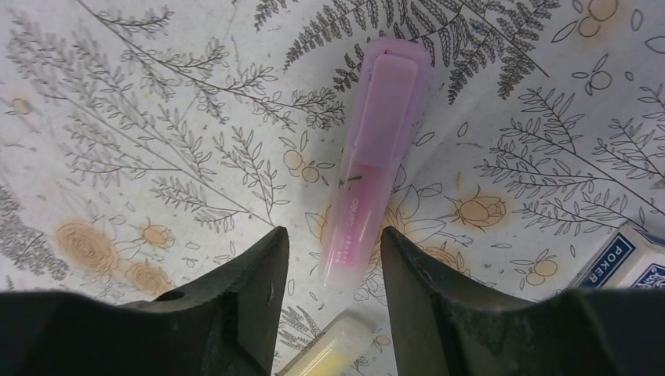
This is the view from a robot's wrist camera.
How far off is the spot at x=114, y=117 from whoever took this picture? About 0.161 meters.
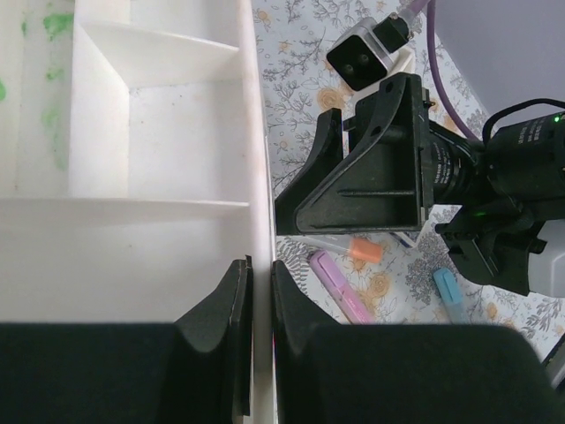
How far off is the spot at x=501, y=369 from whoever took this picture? About 0.032 meters.
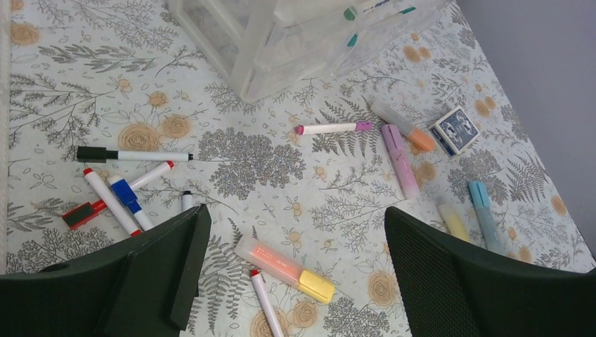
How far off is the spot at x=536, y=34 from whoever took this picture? About 0.653 meters.
